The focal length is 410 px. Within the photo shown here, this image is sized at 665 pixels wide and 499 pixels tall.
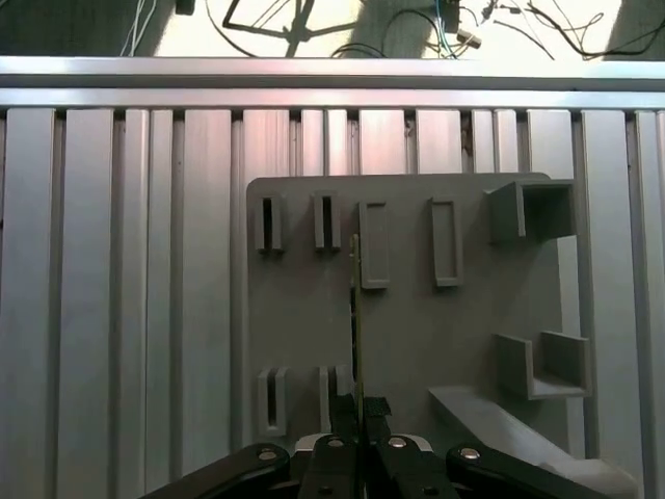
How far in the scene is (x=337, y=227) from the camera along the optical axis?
24.8cm

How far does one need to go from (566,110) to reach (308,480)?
302mm

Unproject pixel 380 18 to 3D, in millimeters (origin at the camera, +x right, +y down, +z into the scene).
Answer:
(143, -677, 1165)

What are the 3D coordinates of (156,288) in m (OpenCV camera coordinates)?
(-0.115, 0.022, 0.270)

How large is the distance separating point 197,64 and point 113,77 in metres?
0.057

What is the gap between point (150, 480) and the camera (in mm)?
262

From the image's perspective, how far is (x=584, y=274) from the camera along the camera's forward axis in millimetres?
280

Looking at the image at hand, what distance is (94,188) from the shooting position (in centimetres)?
27.2

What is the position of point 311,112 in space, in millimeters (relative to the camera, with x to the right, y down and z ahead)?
(-13, -98, 282)

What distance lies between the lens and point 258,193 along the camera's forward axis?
26.9 centimetres

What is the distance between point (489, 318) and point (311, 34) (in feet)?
3.680

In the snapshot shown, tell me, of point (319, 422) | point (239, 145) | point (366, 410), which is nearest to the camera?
point (366, 410)

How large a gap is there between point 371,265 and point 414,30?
113.4cm

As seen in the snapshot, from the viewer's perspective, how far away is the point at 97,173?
0.273 meters

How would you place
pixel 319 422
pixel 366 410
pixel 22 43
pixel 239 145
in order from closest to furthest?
1. pixel 366 410
2. pixel 319 422
3. pixel 239 145
4. pixel 22 43

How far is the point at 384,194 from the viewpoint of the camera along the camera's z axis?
26.9 cm

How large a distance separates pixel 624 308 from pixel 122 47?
1.312 meters

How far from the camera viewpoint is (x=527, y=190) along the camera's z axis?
0.242 m

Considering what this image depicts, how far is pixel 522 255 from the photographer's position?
10.69 inches

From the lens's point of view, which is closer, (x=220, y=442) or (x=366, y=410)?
(x=366, y=410)

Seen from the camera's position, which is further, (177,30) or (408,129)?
(177,30)

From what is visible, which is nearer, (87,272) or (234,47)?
(87,272)

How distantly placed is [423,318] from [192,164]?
18.4 centimetres
